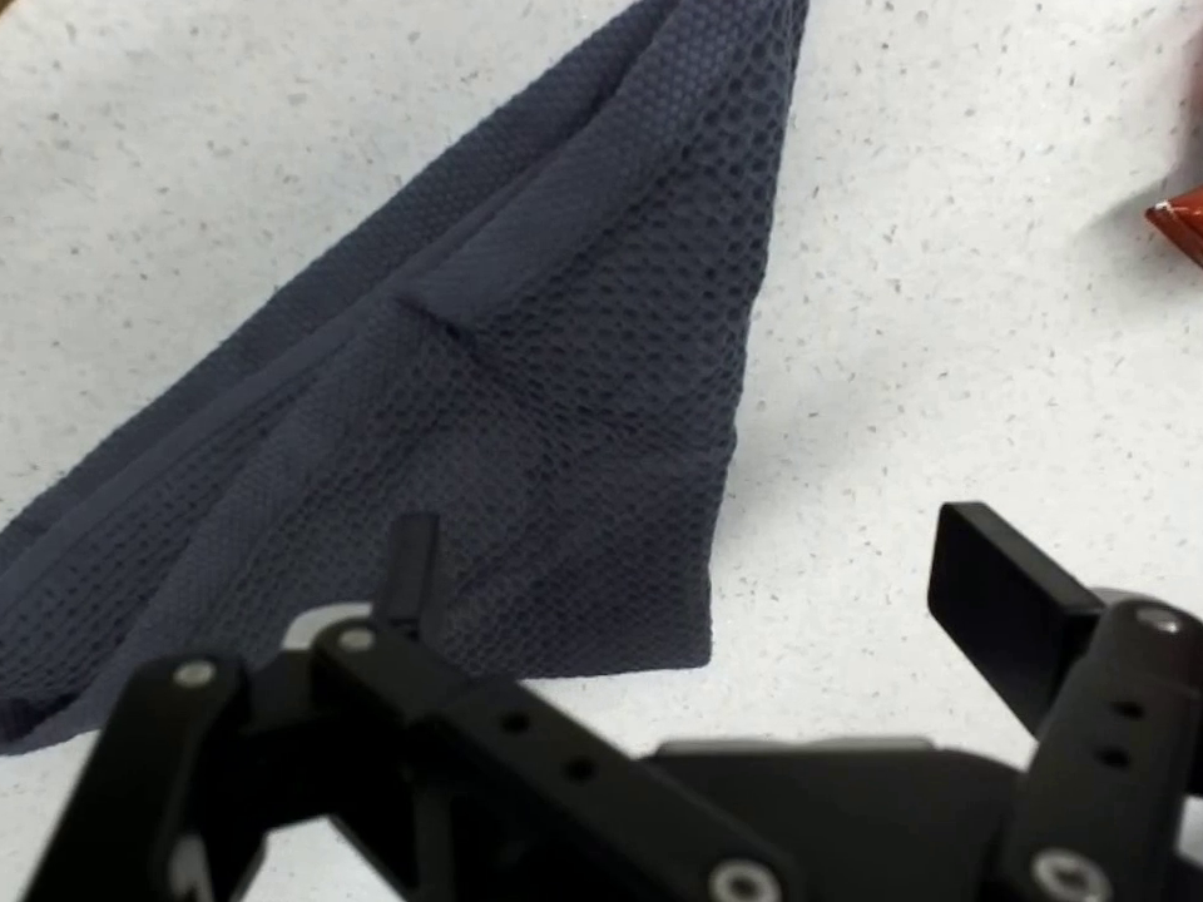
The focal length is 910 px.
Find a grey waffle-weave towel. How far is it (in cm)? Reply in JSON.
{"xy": [483, 377], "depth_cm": 24.4}
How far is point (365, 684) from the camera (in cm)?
10.3
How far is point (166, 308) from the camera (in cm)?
24.0
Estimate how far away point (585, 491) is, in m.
0.251
